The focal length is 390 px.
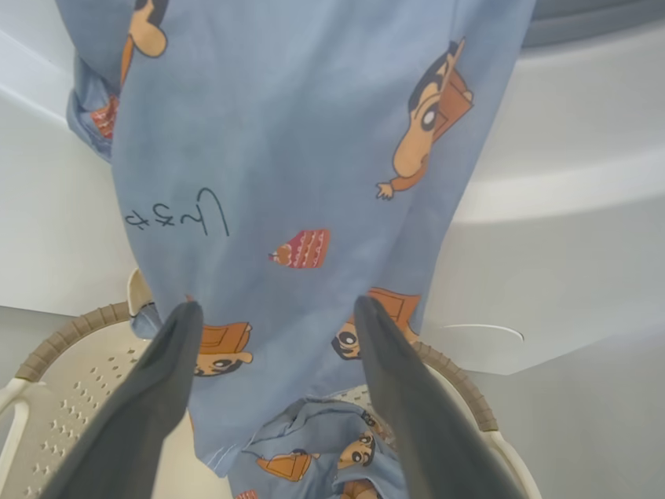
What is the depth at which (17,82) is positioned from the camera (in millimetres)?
124

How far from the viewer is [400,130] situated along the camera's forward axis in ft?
0.38

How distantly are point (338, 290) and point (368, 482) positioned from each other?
175 millimetres

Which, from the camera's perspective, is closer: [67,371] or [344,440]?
[67,371]

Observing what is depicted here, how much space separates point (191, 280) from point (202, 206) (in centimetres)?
3.4

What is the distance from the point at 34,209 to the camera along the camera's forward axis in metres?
0.18

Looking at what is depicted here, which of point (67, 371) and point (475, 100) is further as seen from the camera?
point (67, 371)

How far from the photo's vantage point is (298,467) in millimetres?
280

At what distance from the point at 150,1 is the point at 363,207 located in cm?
8.3

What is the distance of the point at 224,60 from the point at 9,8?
8.8 centimetres

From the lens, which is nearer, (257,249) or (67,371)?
(257,249)

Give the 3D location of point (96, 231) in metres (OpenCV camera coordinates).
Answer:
(-0.130, -0.010, 0.198)

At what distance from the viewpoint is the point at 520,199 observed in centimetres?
18.9

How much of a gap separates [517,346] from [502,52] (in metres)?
0.26

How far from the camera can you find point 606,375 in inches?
19.64

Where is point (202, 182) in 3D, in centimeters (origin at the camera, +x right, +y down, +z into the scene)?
(-4.0, -2.1, 11.5)

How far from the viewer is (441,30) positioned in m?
0.10

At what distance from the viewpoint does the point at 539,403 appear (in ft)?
1.40

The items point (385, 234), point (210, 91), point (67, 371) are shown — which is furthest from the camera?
point (67, 371)

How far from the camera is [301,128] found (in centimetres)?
10.7

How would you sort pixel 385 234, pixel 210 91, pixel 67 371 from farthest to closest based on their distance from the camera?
pixel 67 371 > pixel 385 234 > pixel 210 91

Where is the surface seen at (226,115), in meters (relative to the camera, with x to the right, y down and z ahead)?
(-0.029, -0.037, 0.103)

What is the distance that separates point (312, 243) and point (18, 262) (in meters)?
0.21
